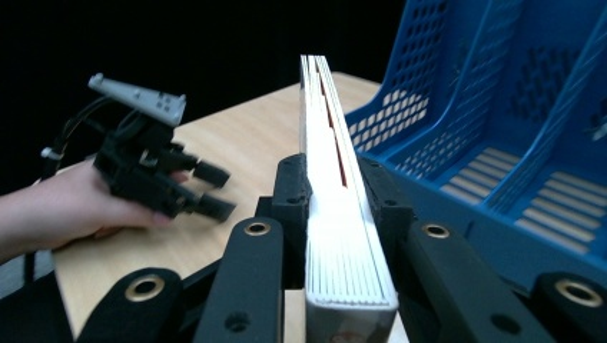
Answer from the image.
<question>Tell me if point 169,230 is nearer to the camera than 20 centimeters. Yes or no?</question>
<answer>no</answer>
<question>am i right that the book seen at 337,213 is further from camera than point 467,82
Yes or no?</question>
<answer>no</answer>
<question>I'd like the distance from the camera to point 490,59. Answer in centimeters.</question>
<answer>Approximately 33.8 centimeters.</answer>
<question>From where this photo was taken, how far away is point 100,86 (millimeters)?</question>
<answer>Roughly 259 millimeters from the viewpoint.</answer>
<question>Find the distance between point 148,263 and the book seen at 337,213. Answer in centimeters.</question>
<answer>About 28.0 centimeters, straight-line.</answer>
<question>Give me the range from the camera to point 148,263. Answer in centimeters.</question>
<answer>Close to 30.0 centimeters.</answer>
